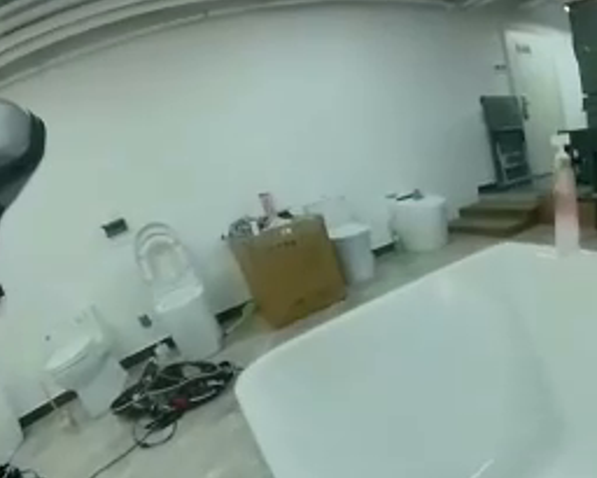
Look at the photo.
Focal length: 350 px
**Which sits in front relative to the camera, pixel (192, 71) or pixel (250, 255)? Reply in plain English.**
Going with pixel (250, 255).

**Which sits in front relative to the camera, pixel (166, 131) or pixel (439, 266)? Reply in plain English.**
Going with pixel (439, 266).

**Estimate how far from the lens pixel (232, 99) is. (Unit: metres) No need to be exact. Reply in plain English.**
I'd estimate 3.1 m.

